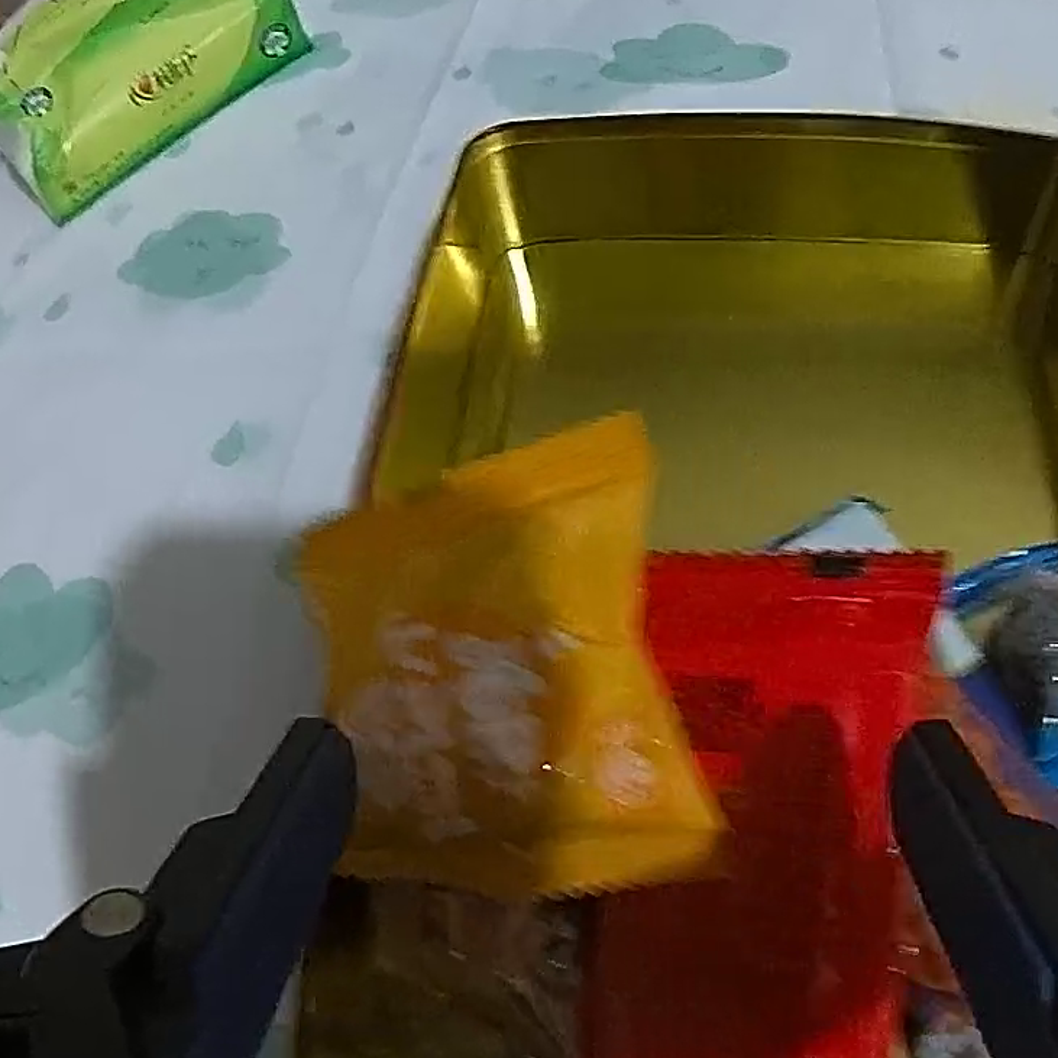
[request] Looking at the orange snack packet located at column 500, row 701 and the green tissue pack, which would be longer if you measured them in real life?
[reply] the green tissue pack
[request] If the robot picked up the orange snack packet located at column 500, row 701 and carried it to the green tissue pack, would that object end up farther from the camera or closer to it than where it started?
[reply] farther
[request] The red packet located at column 741, row 1000 is the goal: which vertical direction on screen gets the orange snack packet located at column 500, row 701 there?
[reply] down
[request] Which horizontal direction in the frame leads the orange snack packet located at column 500, row 701 to the red packet located at column 741, row 1000?
[reply] right
[request] left or right: which way does the green tissue pack go to reach the orange snack packet located at column 500, row 701?
[reply] right
[request] quick depth q: does the green tissue pack need to go farther from the cam or closer to the cam to get to the red packet located at column 741, row 1000?
[reply] closer
